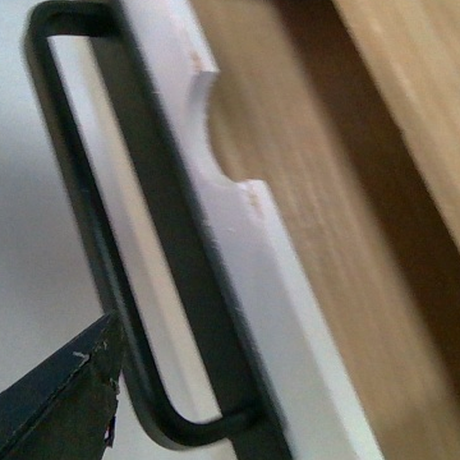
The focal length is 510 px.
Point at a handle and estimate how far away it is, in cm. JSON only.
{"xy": [249, 423], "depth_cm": 15.2}
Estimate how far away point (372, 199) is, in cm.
29.6
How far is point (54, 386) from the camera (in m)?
0.08
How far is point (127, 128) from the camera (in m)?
0.19
